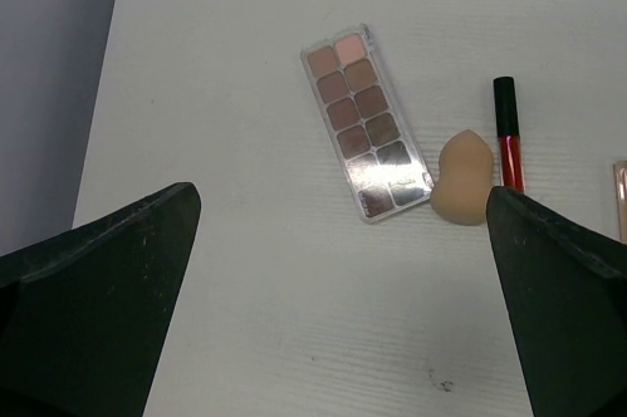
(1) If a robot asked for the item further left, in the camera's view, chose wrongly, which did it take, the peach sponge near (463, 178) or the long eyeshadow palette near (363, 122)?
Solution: the peach sponge
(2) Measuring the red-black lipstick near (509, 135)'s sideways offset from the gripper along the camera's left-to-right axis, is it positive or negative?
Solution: positive
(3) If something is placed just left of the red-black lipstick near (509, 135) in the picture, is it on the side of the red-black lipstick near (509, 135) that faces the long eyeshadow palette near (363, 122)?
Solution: yes
